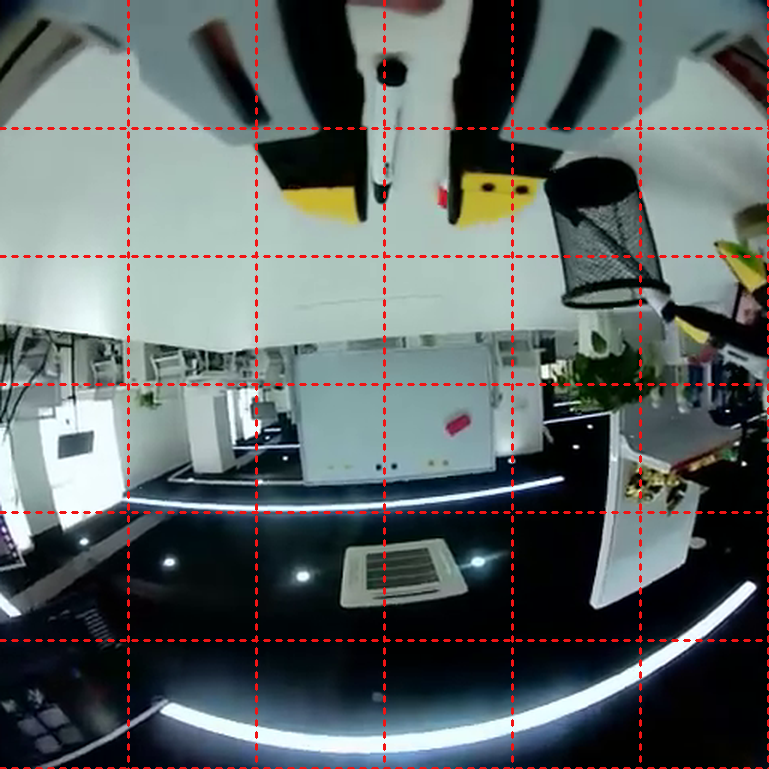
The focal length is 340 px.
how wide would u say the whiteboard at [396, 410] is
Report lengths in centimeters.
Around 58.8 cm
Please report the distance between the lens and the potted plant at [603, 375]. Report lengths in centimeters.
Around 87.7 cm
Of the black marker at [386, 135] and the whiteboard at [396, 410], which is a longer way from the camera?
The whiteboard
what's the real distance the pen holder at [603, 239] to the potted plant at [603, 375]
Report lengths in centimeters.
Around 84.2 cm
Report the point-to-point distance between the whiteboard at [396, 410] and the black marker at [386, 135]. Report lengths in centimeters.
Around 135.8 cm
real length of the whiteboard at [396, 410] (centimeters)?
Around 88.8 cm
